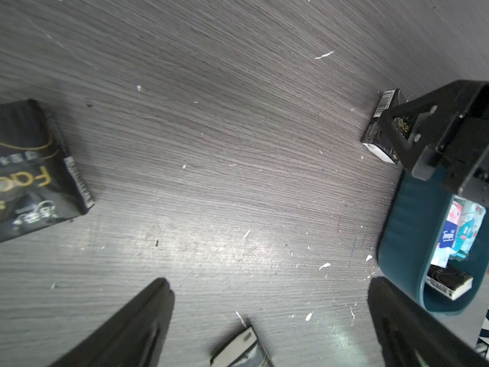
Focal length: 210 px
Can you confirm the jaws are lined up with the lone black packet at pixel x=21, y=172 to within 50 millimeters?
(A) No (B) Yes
A

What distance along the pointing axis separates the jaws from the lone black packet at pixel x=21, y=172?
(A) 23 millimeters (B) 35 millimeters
B

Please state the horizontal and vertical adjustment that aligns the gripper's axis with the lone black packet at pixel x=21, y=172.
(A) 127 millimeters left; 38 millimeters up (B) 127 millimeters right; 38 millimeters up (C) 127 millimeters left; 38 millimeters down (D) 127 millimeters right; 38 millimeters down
A

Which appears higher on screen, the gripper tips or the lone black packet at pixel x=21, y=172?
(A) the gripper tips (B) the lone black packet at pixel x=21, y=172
B

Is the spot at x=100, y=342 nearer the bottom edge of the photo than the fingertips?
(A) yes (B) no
A

